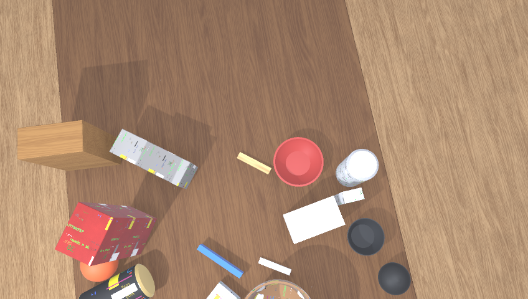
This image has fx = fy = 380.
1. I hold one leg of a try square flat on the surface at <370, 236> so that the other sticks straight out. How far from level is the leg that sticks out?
About 90°
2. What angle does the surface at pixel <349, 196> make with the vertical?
About 90°
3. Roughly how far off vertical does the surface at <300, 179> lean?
About 48°
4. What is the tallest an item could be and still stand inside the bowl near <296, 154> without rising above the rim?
About 2.1cm
